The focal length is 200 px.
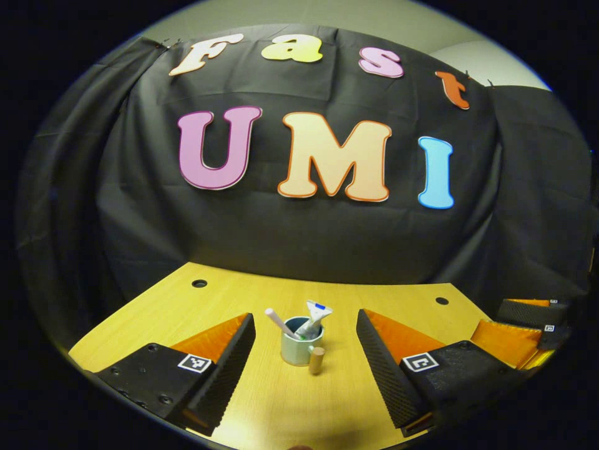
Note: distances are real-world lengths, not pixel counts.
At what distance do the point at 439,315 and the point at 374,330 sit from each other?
1.746ft

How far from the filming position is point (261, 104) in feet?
1.593

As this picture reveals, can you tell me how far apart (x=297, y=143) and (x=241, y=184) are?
0.692 ft

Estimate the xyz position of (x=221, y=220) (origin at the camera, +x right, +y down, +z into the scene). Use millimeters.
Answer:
(-245, -17, 591)

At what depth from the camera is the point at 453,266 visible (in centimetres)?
59.7

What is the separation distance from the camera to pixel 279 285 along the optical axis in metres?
0.614

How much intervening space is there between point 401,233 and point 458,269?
1.115 feet

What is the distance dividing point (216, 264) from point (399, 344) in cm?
67.7

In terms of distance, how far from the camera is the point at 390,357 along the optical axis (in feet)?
0.231

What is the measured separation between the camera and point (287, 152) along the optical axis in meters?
0.537

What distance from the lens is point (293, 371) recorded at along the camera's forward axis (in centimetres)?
27.9

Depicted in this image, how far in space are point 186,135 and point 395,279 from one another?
0.895m

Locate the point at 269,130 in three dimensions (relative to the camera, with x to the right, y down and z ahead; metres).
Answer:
(-0.088, -0.309, 0.512)

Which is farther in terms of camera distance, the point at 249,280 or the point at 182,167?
the point at 249,280

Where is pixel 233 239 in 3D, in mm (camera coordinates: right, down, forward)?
(-212, 50, 615)

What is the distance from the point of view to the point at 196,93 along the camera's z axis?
0.449 meters

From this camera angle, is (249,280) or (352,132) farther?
(249,280)

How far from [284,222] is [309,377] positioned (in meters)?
0.471

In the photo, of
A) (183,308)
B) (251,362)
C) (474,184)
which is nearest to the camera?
(251,362)

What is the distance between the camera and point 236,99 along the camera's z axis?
1.555 ft

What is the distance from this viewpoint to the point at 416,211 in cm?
56.4

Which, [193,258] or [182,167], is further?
[193,258]

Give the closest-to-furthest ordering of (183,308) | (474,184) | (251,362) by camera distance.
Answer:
(251,362), (183,308), (474,184)
